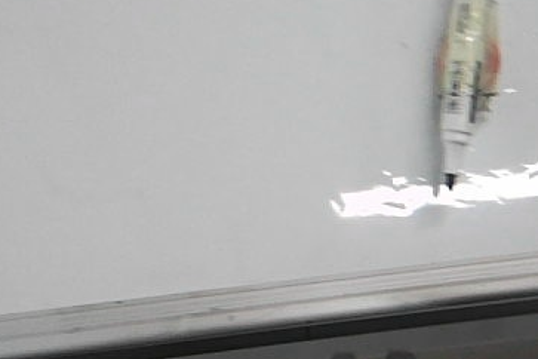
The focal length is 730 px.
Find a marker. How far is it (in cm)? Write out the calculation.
Pixel: (469, 57)
Endpoints: (445, 36), (497, 36)
Span in pixels = 497 - 445 = 52 px
Physical span ≈ 2.4 cm
Depth = focal length × physical span / span in pixels = 730 × 2.4 / 52 = 33.7 cm
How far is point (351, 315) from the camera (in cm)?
32.7
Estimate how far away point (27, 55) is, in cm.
32.6
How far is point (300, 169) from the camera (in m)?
0.332
